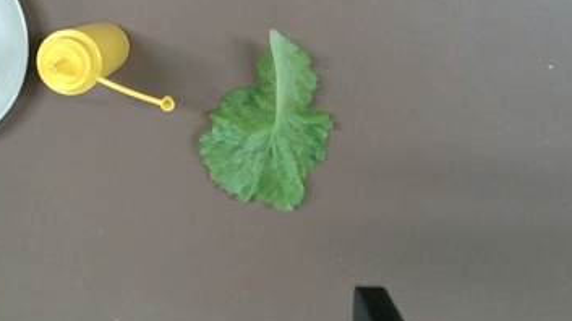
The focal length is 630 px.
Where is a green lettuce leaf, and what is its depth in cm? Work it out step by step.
Location: (264, 141)
Endpoints: (231, 193), (316, 74)
Size in pixels = √((316 - 231)² + (193 - 74)²) = 146 px
Actual size ≈ 13.9 cm
Depth = focal length · actual size / size in pixels = 630 · 13.9 / 146 = 60.0 cm
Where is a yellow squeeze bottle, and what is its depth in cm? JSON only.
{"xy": [76, 60], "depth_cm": 44.2}
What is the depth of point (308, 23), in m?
0.584
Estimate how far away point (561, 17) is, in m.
0.576
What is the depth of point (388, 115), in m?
0.594
